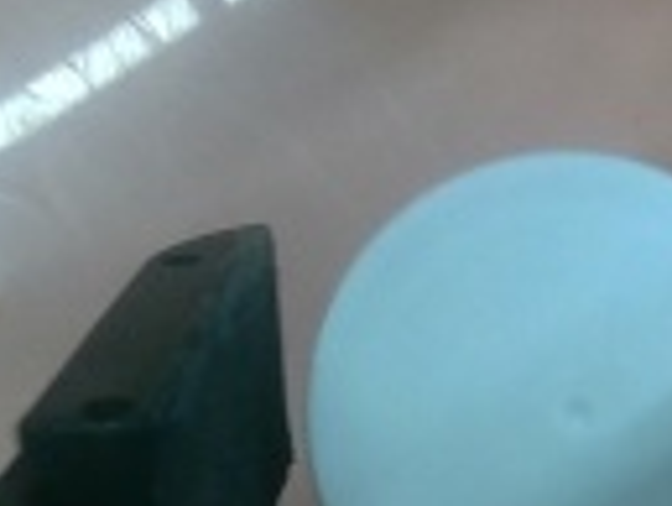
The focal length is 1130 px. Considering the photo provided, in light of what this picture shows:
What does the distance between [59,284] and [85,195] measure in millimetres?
11

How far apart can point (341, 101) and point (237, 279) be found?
5.2cm

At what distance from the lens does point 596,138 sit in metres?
0.142

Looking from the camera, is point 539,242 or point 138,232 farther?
point 138,232

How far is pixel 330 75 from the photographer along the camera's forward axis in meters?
0.144

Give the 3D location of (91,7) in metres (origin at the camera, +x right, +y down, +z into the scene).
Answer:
(-0.029, -0.029, 0.146)

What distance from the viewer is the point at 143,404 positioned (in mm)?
77

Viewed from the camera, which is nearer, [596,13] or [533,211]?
[533,211]

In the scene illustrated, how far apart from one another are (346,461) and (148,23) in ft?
0.258

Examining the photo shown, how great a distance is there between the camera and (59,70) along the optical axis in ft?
0.476

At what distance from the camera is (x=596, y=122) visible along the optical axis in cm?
14.2

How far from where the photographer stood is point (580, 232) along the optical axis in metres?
0.086

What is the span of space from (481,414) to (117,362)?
2.7cm

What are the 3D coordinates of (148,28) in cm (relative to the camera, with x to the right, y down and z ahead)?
(-2.2, -2.7, 14.6)

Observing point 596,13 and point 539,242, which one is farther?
point 596,13

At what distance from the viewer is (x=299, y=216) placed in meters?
0.142

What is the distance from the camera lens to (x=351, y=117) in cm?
14.3

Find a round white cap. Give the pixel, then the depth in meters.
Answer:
(565,409), 0.084 meters
